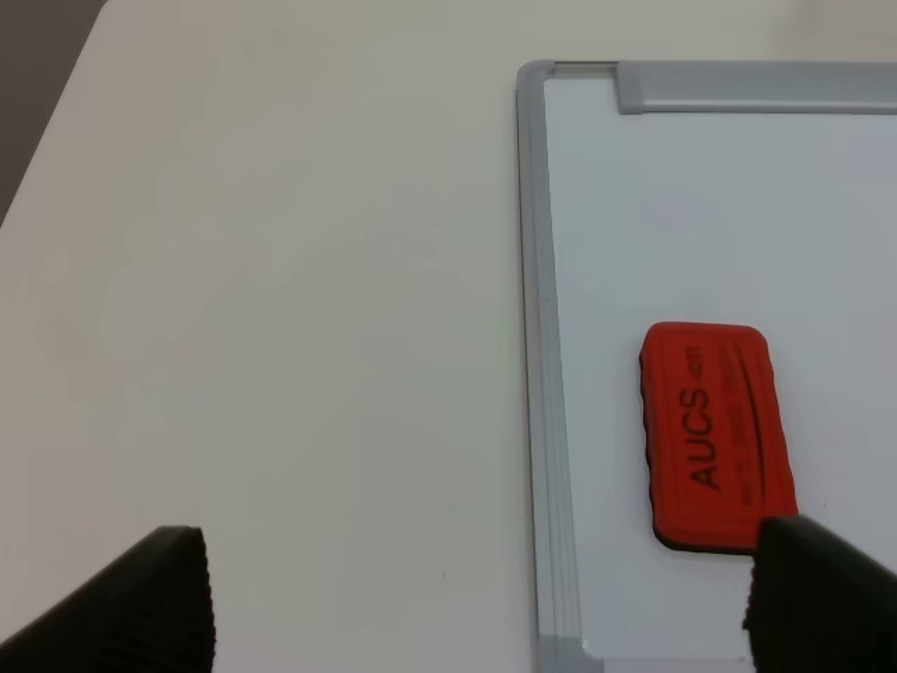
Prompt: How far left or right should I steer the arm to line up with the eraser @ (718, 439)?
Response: Right by 11.1 centimeters.

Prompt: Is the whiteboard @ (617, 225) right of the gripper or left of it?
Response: Right.

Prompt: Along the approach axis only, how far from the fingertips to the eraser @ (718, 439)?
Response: About 22.1 centimeters.

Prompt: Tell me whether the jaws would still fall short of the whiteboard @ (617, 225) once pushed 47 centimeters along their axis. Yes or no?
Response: No.

